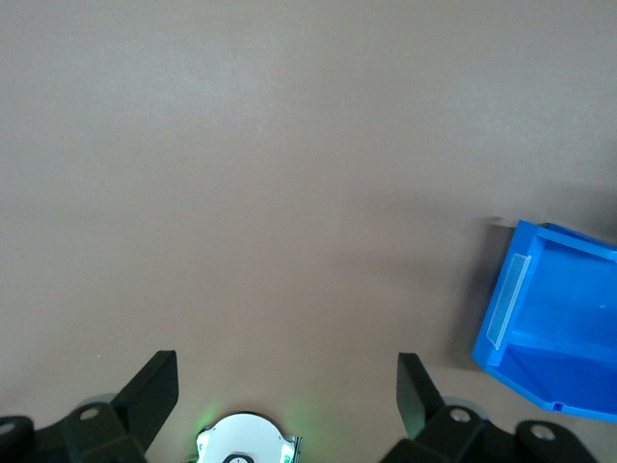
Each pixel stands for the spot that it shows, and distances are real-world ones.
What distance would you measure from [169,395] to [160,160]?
1.683 feet

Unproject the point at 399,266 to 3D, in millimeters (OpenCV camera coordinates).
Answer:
(146, 51, 619)

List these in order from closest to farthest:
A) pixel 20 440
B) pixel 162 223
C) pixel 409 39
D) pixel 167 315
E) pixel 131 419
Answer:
pixel 20 440 → pixel 131 419 → pixel 409 39 → pixel 162 223 → pixel 167 315

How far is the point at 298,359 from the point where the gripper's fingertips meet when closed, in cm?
53.0

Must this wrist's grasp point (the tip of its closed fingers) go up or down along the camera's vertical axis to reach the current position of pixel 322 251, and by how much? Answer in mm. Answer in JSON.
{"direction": "up", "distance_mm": 37}

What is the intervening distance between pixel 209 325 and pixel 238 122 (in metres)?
0.35

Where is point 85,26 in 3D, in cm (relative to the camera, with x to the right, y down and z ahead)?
(-33.2, -30.7, 54.4)

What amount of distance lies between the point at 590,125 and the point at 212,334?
2.269ft

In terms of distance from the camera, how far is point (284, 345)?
66.3 centimetres

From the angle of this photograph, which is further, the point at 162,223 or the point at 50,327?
the point at 50,327

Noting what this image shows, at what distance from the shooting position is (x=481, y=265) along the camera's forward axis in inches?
24.17

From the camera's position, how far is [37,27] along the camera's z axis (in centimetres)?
54.7

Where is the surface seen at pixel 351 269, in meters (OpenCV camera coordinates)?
(0.066, 0.056, 0.623)

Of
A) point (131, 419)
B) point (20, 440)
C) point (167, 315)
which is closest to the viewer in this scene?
point (20, 440)

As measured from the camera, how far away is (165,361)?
0.14 meters

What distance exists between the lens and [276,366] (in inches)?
26.55

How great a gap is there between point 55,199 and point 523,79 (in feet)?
2.47

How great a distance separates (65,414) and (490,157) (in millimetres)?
897

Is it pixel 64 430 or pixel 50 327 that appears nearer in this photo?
pixel 64 430

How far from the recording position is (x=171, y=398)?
14.6cm

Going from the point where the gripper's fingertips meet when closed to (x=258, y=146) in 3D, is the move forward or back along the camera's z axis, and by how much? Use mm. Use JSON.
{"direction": "forward", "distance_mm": 413}

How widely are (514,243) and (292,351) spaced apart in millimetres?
409

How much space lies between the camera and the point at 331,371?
0.67 metres

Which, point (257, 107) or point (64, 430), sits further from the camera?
point (257, 107)

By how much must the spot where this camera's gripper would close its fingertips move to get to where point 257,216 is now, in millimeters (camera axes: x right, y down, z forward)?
(-76, -93, 441)

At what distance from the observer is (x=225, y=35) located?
1.770 feet

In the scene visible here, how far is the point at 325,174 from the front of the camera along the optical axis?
58.5cm
